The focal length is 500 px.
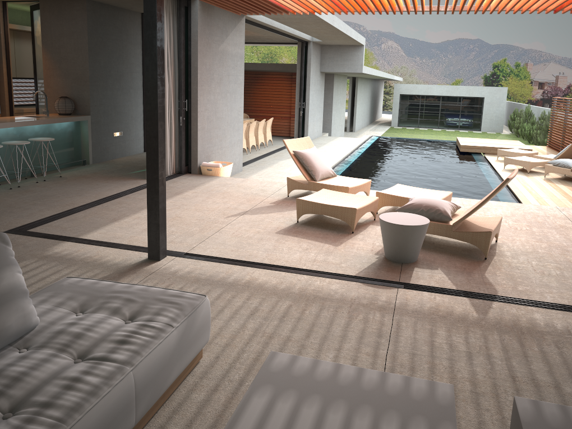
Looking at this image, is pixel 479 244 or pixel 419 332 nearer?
pixel 419 332

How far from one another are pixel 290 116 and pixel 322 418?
19.5 metres

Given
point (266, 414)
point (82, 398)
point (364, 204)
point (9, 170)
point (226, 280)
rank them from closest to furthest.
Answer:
point (82, 398)
point (266, 414)
point (226, 280)
point (364, 204)
point (9, 170)

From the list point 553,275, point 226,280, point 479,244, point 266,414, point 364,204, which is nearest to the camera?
point 266,414

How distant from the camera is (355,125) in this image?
26890 millimetres

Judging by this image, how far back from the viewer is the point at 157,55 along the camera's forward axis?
13.3 ft

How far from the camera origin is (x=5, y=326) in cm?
226

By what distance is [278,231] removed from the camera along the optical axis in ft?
18.2

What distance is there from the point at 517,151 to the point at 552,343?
11707 mm

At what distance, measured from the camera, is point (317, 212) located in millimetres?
5754

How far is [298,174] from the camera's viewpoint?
10.7m

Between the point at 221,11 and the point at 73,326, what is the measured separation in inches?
299

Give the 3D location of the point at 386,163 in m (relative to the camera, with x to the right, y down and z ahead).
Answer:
(2.56, -1.30, 12.56)

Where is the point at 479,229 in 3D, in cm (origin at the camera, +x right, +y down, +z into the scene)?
(194, 15, 499)

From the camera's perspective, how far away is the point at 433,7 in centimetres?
751

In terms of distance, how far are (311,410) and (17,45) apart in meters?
10.5

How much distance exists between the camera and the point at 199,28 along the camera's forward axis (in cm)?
808

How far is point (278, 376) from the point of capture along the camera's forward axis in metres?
2.42

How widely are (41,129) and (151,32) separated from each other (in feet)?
16.5

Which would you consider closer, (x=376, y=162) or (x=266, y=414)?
(x=266, y=414)

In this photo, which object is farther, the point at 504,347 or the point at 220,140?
the point at 220,140

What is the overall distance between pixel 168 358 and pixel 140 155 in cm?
859

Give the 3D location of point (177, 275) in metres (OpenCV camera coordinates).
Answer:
(-0.91, 0.51, 4.20)
